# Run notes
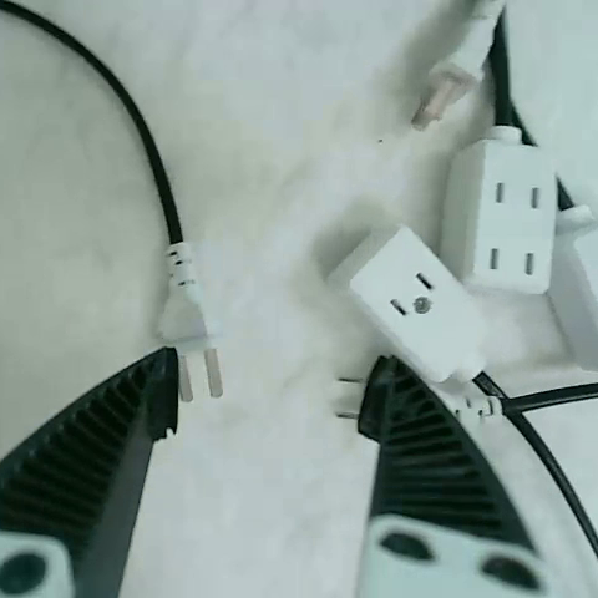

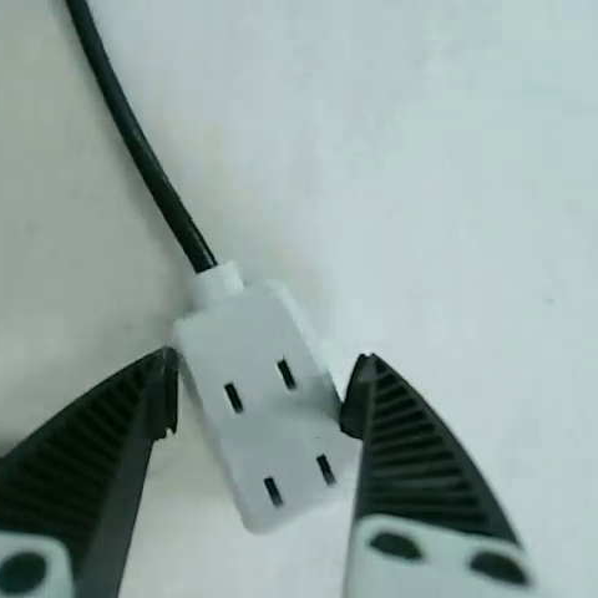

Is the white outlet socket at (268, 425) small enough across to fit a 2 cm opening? No
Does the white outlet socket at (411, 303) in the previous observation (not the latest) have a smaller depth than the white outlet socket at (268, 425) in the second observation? No
